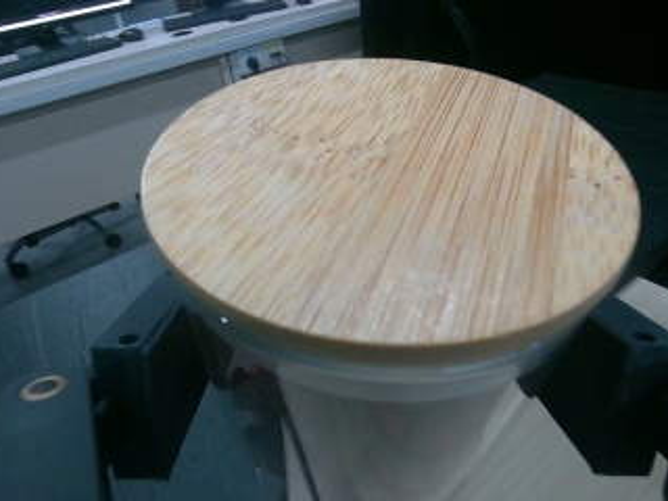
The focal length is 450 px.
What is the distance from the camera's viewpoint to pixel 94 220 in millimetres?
2015

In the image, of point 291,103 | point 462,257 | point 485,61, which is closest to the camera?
point 462,257

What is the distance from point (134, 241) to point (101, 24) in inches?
33.48

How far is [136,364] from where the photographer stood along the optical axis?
68mm

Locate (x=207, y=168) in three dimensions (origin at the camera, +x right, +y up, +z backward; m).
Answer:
(-0.020, 0.013, -0.071)

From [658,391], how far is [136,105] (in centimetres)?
165.9

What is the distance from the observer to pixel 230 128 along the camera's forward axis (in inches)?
3.12

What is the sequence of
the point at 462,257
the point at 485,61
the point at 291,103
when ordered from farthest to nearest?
1. the point at 485,61
2. the point at 291,103
3. the point at 462,257

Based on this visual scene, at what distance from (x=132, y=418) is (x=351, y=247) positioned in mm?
44

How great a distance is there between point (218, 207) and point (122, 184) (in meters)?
1.689

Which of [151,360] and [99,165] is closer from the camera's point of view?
[151,360]

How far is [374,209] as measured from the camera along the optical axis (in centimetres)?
6.4

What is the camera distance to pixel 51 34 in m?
1.613

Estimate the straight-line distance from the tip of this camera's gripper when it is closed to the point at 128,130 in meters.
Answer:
1.610

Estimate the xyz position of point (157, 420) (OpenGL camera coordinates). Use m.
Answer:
(-0.028, -0.027, -0.072)

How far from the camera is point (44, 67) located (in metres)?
1.411

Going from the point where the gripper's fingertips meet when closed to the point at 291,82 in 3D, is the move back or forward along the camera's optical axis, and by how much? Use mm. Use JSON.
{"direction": "back", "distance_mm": 22}

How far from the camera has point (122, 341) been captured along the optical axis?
0.229ft

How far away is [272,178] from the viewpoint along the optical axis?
0.227ft

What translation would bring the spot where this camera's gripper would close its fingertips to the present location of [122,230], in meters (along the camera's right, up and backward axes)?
(-0.948, 0.095, -1.879)

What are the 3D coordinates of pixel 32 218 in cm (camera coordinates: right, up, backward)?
(-99.0, 10.6, -146.5)

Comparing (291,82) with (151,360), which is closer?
(151,360)

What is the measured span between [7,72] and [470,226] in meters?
1.765

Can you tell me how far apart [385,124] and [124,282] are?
277mm

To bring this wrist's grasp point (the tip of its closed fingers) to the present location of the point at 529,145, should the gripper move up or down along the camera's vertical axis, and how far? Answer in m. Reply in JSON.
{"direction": "up", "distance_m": 0.025}

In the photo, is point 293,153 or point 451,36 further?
point 451,36

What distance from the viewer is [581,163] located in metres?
0.073
